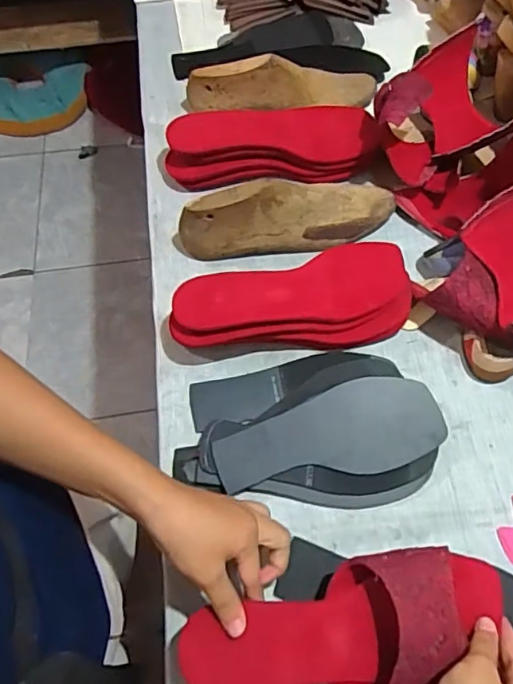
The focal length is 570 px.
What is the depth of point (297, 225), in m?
0.578
